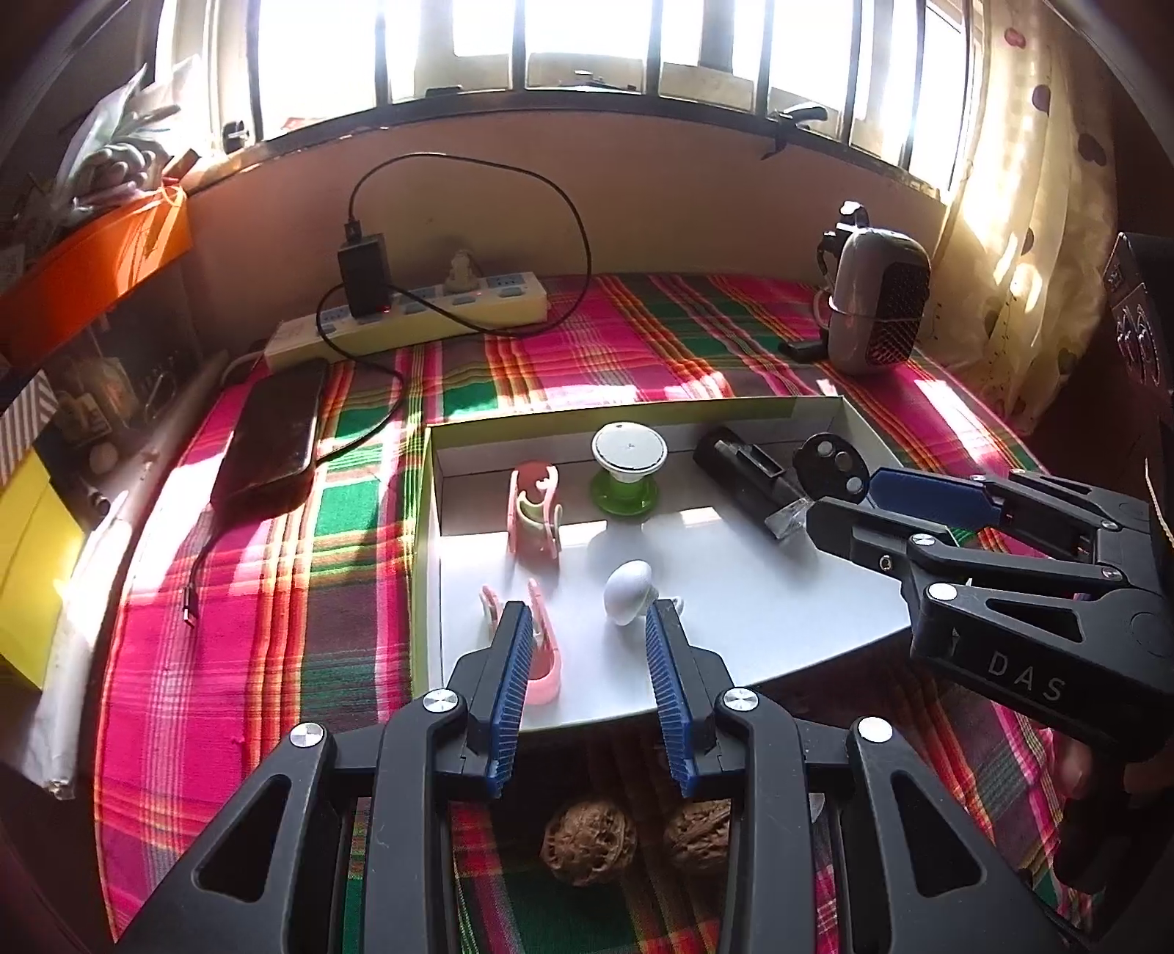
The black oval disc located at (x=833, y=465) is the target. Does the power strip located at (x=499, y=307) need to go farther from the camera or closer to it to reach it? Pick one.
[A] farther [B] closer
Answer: B
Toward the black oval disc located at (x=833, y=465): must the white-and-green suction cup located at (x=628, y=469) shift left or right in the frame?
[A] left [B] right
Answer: B
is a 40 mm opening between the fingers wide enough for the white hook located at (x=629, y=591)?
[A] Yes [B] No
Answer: A
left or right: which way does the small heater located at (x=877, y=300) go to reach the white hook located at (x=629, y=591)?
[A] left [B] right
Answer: A
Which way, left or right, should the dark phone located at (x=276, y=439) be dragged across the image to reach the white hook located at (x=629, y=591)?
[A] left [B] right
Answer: B
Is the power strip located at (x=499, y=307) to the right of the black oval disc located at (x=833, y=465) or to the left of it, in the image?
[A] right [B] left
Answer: B
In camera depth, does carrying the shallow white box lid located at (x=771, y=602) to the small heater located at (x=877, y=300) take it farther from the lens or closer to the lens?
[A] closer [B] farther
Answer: B
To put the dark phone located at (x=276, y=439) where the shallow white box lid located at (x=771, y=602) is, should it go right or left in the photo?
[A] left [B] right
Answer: B
